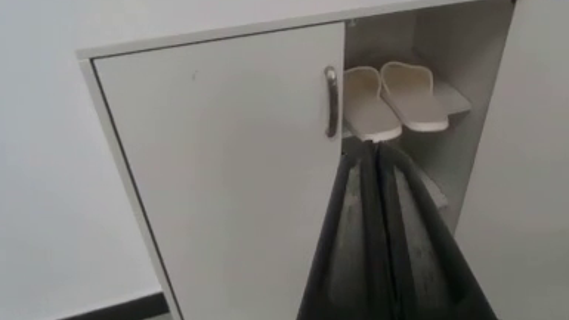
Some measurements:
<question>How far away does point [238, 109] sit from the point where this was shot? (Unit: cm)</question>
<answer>58</answer>
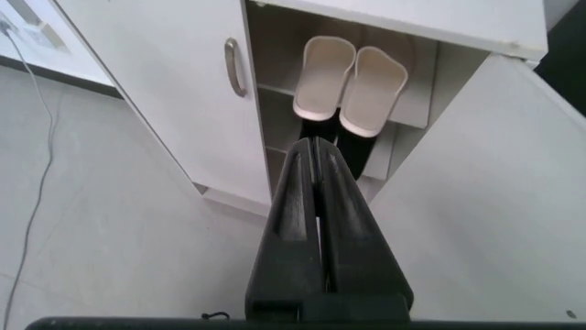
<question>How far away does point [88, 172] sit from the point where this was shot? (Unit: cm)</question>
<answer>128</answer>
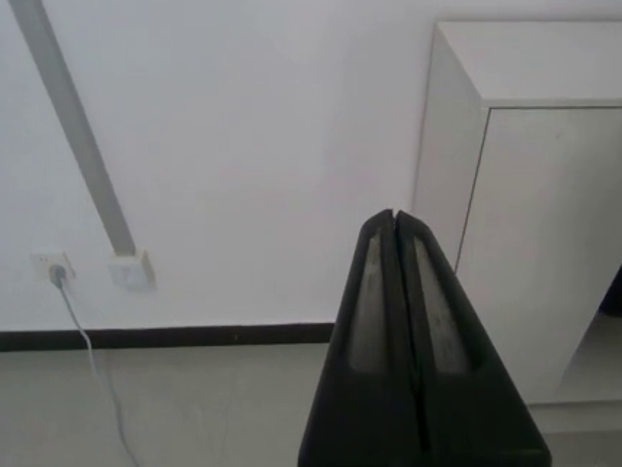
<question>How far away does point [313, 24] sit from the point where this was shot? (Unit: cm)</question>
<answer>81</answer>
